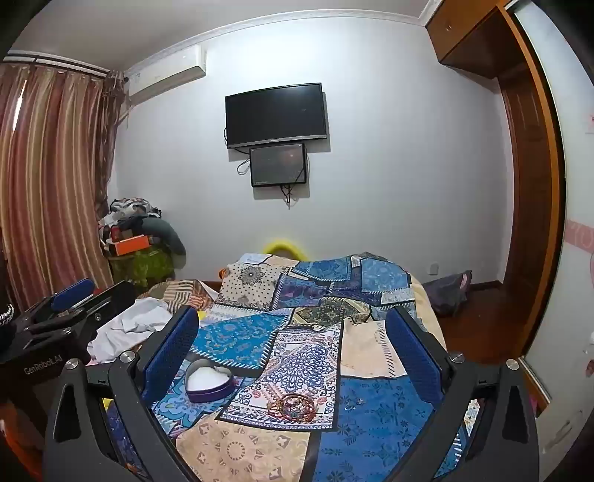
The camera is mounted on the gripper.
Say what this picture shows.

It shows a bedroom seen from behind a gripper, with a few small items lying on a patterned bed cover.

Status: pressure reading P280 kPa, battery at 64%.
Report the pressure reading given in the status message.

The pressure reading is P280 kPa.

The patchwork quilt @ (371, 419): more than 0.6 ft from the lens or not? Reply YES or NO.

YES

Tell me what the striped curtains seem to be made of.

They seem to be made of woven fabric.

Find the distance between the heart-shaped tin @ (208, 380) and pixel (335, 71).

6.4 ft

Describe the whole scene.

A bed with a colourful patterned cover fills the middle of a room with pale walls, and a few small items lie on top of it. A dark screen hangs on the far wall, with an air conditioner and striped curtains to the left and a wooden doorway to the right. Black gripper fingers with blue pads reach in from the bottom of the view.

